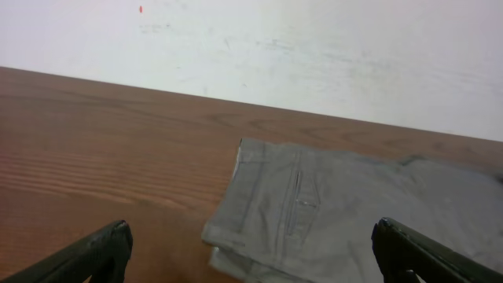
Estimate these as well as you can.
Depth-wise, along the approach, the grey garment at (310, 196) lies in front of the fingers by 8.9 inches.
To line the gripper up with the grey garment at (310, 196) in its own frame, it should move 3.2 inches to the right and 6.3 inches down.
